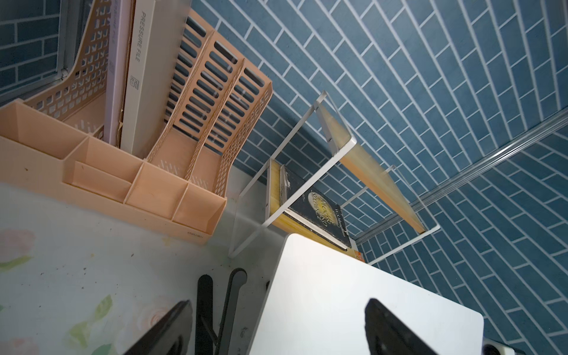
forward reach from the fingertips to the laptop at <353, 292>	58 millimeters
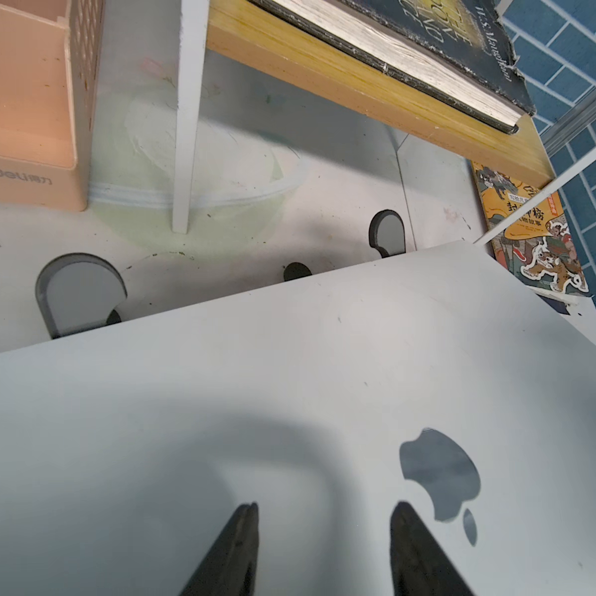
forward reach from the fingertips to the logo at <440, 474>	31 millimeters
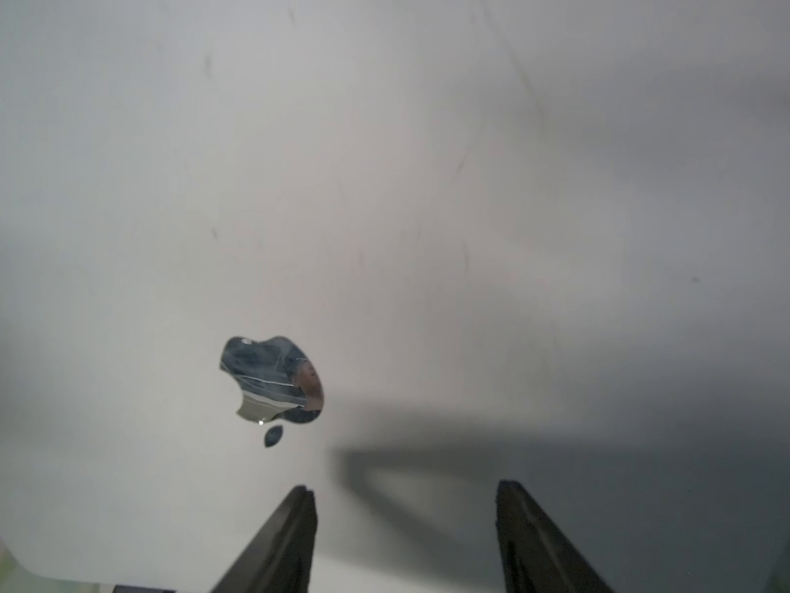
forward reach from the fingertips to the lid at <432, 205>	20 millimeters
